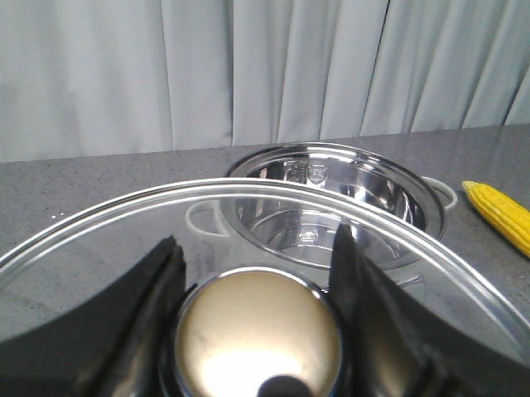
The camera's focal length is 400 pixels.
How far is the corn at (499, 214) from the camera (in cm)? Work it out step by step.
Physical size ~ 4.7 cm
Endpoints: (491, 224), (513, 200)
Apparent size = sqrt((513 - 491)**2 + (224 - 200)**2) = 33 px
Depth = focal length * physical size / apparent size = 400 * 4.7 / 33 = 57.0 cm
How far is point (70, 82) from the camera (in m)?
0.674
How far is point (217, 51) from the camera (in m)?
0.708
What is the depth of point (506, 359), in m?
0.068
